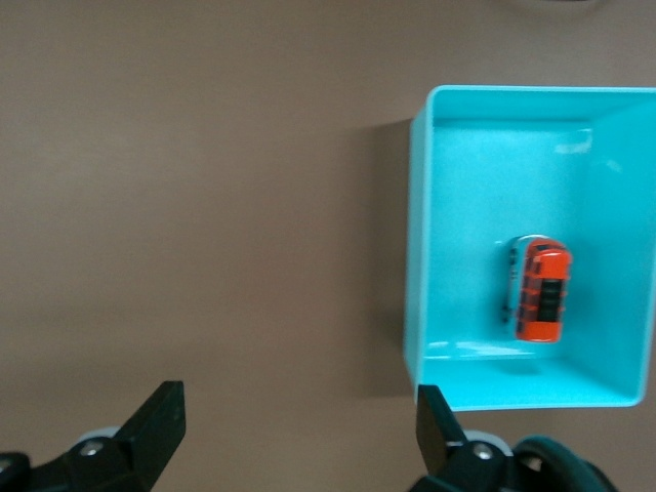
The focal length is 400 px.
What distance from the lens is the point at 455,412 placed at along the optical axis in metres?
0.506

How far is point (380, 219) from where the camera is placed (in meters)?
0.466

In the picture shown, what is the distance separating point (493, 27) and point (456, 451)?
475 millimetres

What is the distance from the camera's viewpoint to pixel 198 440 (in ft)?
1.620

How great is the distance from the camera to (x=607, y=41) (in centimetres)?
45.0

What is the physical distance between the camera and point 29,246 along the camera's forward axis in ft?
1.478

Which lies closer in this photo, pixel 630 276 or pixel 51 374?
pixel 630 276

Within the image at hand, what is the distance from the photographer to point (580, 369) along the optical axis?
0.453 metres

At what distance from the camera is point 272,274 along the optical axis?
1.538 feet

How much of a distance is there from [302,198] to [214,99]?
146 millimetres

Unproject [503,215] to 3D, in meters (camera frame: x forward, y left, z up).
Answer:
(0.466, -0.204, 0.038)

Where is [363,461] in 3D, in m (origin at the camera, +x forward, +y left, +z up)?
(0.509, -0.042, -0.277)

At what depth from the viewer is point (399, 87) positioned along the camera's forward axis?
0.446 meters

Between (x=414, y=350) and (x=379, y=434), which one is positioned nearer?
(x=414, y=350)

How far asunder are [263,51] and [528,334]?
1.391 feet

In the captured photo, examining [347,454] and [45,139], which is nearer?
[45,139]

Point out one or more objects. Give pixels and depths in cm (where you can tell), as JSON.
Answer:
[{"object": "bus", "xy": [541, 289], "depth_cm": 41.8}, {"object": "blue box", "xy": [414, 256]}]

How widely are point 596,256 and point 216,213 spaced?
42.7 cm
